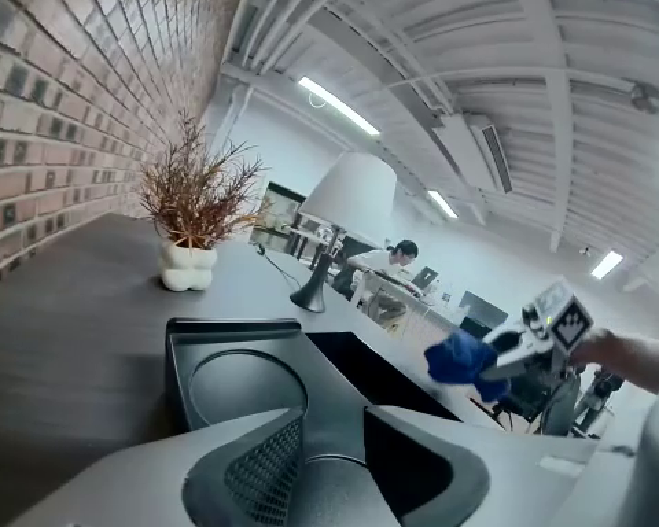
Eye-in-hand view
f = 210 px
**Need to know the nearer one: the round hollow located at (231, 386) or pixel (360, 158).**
the round hollow located at (231, 386)

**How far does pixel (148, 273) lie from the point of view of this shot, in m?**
0.320 metres

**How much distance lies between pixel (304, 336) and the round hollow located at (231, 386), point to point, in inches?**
4.0 inches

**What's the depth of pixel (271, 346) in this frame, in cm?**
17.5 centimetres

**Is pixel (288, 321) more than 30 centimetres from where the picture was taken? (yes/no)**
no

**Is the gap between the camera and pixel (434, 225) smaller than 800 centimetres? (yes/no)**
yes

